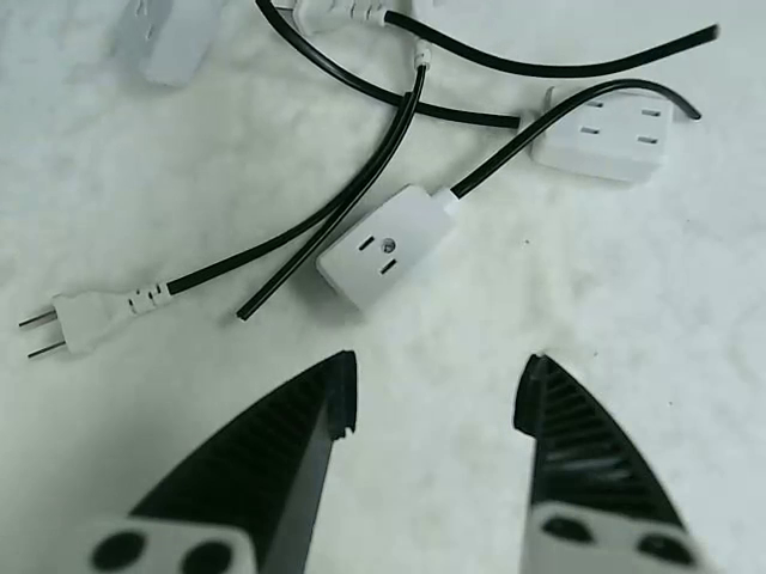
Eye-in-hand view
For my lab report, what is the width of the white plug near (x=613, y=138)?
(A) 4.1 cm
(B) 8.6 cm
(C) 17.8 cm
A
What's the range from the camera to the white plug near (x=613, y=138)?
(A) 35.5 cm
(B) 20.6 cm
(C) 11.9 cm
B
